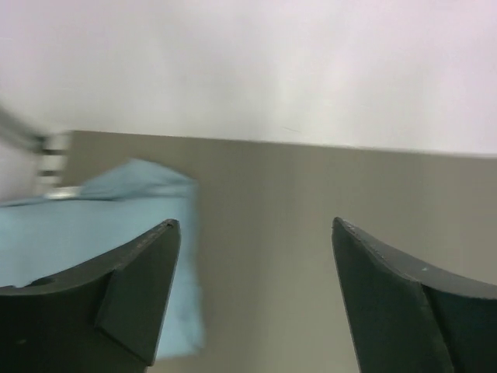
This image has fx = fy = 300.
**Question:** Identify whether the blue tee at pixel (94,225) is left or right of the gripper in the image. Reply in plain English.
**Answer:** To bring the tool in line with the blue tee at pixel (94,225), nudge it left.

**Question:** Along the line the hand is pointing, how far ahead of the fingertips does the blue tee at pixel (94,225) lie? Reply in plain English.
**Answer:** Measured along the approach axis, the fingertips are short of the blue tee at pixel (94,225) by 10.5 cm.

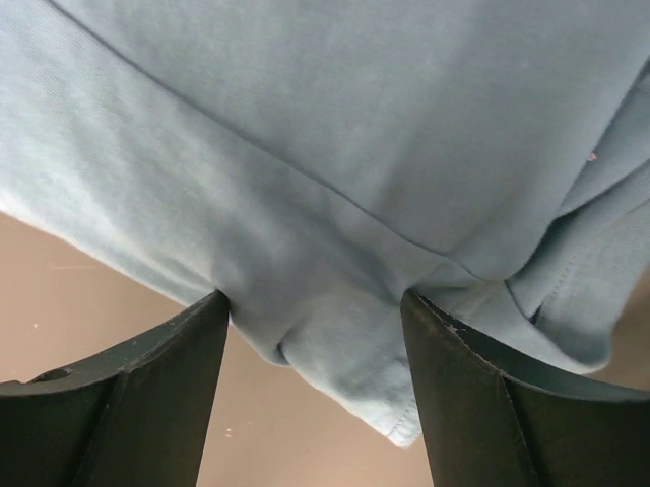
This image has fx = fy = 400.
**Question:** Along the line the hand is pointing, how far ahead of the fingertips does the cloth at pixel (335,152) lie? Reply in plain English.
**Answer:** Measured along the approach axis, the fingertips are short of the cloth at pixel (335,152) by 2.0 cm.

